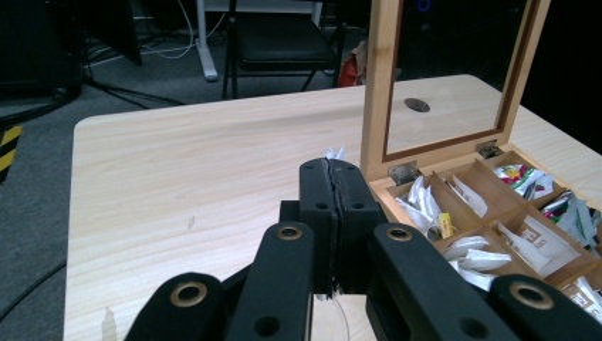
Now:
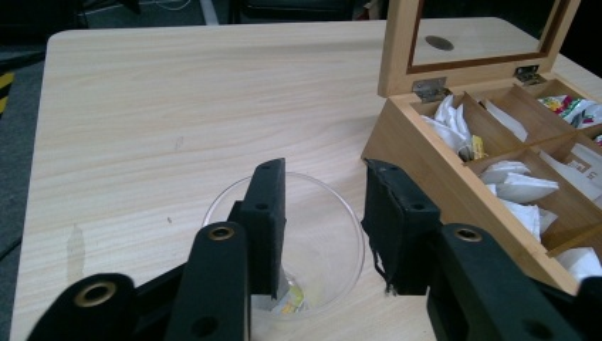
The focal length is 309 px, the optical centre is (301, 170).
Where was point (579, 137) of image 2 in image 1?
[530, 208]
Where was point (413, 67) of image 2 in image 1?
[388, 156]
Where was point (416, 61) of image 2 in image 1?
[390, 150]
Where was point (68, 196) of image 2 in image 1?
[100, 281]
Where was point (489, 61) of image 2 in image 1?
[452, 142]
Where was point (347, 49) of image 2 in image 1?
[334, 117]
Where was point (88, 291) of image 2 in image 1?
on the gripper
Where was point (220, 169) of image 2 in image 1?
[228, 247]
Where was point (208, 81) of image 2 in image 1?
[213, 160]
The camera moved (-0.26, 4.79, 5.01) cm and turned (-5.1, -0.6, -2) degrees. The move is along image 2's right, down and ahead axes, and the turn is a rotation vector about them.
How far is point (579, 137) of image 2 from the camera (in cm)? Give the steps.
Same point in image 1: (530, 208)
Lens distortion: small
Corrected for the turn = (530, 208) rotated by (5.1, 0.6, 2) degrees = (532, 189)
Parallax in y = 189 - 137 = 52 px
Pixels from centre = 189 - 170 = 19 px
Depth = (focal length * move down - pixels from centre * move ahead) / parallax = (309 * 4.79 - 19 * 5.01) / 52 = (1480.11 - 95.19) / 52 = 1384.92 / 52 = 26.6 cm
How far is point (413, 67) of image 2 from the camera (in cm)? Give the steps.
Same point in image 1: (388, 156)
Lens distortion: small
Corrected for the turn = (388, 156) rotated by (5.1, 0.6, 2) degrees = (393, 131)
Parallax in y = 131 - 67 = 64 px
Pixels from centre = 131 - 170 = -39 px
Depth = (focal length * move down - pixels from centre * move ahead) / parallax = (309 * 4.79 - (-39) * 5.01) / 64 = (1480.11 - (-195.39)) / 64 = 1675.5 / 64 = 26.2 cm
